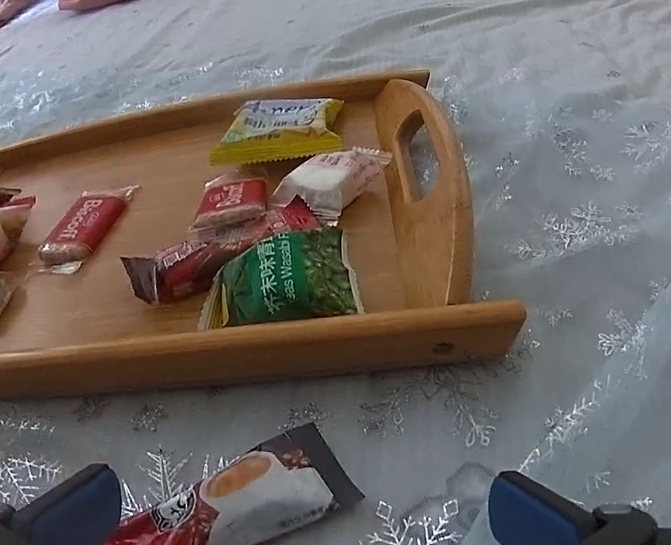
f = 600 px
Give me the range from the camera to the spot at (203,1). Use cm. roughly 83 cm
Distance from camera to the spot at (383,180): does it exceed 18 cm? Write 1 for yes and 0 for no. 1
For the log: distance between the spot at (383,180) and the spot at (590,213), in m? roughly 0.11 m
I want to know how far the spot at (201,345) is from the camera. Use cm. roughly 22 cm
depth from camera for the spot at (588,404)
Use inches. roughly 8 in
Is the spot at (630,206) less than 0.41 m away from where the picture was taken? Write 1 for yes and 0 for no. 1
